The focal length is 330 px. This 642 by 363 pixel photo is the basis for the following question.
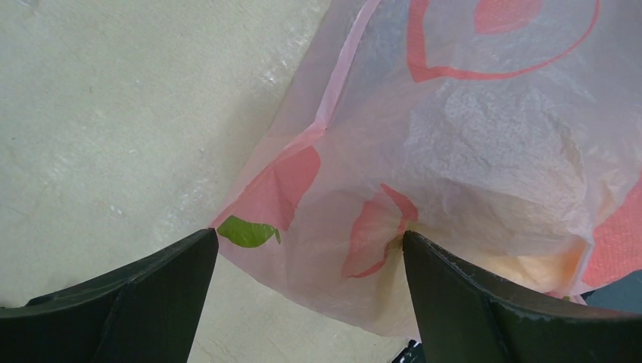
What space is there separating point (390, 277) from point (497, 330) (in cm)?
8.7

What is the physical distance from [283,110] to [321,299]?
5.09 inches

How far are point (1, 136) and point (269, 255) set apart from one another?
7.57 inches

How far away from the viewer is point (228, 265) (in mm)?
248

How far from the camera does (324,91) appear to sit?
213mm

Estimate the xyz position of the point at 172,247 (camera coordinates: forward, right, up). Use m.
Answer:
(0.116, -0.055, -0.023)

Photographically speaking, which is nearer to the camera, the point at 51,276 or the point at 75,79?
the point at 75,79

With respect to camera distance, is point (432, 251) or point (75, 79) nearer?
point (432, 251)

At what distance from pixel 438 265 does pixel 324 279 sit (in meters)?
0.067

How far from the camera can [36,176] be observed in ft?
0.692

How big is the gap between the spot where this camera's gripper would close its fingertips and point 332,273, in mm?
23

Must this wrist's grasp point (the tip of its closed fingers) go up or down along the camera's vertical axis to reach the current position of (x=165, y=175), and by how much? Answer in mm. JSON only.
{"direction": "up", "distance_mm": 30}

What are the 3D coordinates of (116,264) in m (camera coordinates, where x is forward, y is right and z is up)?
(0.232, -0.151, -0.058)

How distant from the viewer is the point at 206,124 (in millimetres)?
222

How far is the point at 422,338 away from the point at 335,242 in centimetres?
5.6

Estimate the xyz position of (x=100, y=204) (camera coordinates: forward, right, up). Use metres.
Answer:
(0.221, -0.155, -0.014)

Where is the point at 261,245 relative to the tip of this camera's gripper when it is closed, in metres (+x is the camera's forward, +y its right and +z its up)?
(0.010, -0.023, -0.005)

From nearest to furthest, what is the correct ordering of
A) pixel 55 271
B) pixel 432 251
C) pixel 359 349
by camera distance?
pixel 432 251 < pixel 55 271 < pixel 359 349

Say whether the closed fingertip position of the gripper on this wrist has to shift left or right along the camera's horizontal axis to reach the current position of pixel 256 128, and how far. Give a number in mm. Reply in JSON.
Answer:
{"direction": "left", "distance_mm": 41}

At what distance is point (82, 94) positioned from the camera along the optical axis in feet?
0.672

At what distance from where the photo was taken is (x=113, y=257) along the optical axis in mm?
231

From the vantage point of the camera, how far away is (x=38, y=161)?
20.9cm

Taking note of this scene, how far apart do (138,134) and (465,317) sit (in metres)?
0.220

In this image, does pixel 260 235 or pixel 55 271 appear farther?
pixel 55 271

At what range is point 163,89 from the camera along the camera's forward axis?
0.212 m

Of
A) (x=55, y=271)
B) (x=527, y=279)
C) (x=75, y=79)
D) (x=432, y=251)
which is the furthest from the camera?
(x=55, y=271)

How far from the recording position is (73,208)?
21.9cm
